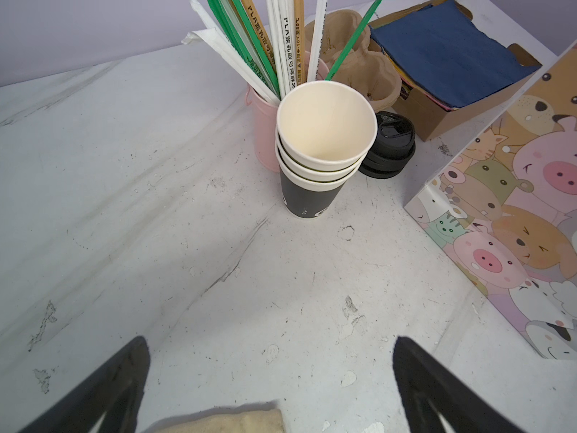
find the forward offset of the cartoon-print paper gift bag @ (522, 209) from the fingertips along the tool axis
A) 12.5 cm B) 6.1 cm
A)
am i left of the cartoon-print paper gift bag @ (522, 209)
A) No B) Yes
B)
